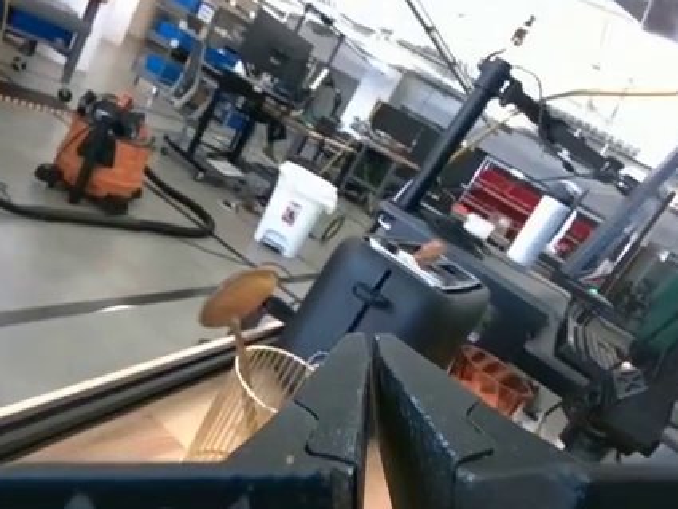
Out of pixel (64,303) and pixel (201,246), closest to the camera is pixel (64,303).
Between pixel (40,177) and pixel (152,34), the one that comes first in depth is pixel (40,177).
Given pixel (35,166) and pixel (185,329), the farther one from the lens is pixel (35,166).
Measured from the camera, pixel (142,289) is 2.3 meters away.
